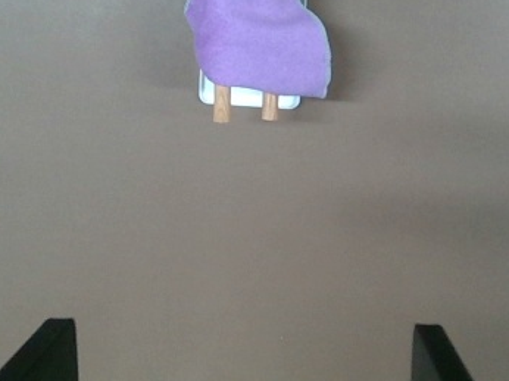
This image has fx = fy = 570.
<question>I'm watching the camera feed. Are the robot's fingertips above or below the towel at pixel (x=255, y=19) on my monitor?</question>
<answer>below</answer>
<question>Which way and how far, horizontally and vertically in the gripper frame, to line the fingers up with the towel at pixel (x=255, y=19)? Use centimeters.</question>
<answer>left by 1.3, up by 13.4</answer>
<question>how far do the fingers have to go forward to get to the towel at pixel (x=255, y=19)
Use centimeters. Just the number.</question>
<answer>31.7</answer>
